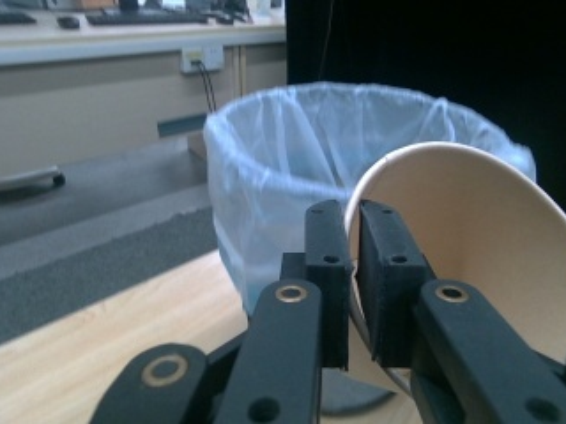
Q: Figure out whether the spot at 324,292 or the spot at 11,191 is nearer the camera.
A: The spot at 324,292.
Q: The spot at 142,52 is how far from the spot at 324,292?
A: 58.9 inches.
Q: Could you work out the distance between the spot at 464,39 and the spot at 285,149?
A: 40.5 inches.
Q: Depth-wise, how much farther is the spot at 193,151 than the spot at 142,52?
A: 34.8 inches.
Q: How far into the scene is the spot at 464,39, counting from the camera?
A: 44.4 inches.
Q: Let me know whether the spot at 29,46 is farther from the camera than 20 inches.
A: Yes.
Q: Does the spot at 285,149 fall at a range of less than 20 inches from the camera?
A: Yes.
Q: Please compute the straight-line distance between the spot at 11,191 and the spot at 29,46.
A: 36.5 inches.
